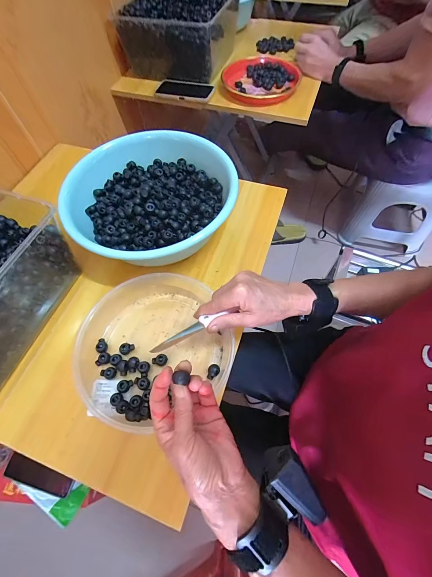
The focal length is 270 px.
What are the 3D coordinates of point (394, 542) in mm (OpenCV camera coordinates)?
(129, 184, 193)

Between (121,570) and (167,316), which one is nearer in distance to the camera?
(167,316)

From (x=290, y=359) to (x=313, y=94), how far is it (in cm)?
80.3

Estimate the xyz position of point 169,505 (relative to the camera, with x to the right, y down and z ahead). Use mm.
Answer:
(-57, 262, 323)

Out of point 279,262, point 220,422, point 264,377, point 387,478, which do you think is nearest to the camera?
point 387,478

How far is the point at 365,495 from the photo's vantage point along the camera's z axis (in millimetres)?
229

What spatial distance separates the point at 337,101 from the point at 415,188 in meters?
0.37

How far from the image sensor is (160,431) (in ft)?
0.87

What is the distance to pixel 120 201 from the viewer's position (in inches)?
19.22

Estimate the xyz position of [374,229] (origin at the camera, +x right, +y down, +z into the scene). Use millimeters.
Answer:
(596, -221, 1005)

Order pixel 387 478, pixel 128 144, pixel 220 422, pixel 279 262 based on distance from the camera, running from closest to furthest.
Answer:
pixel 387 478, pixel 220 422, pixel 128 144, pixel 279 262

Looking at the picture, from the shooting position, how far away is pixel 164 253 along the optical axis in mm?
395

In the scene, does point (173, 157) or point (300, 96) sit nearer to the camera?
point (173, 157)

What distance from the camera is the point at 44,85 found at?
61.2 cm

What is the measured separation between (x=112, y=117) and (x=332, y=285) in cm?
84.4

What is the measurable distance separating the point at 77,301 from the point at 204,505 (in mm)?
374

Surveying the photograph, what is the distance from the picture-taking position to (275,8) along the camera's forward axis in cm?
105.4

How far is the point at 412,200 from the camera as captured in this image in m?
0.89

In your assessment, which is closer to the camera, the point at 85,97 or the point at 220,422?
the point at 220,422

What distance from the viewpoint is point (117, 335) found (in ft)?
1.40

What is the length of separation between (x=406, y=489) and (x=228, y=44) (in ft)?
3.71

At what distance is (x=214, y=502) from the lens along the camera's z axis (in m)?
0.23

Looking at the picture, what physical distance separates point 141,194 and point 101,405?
13.61 inches
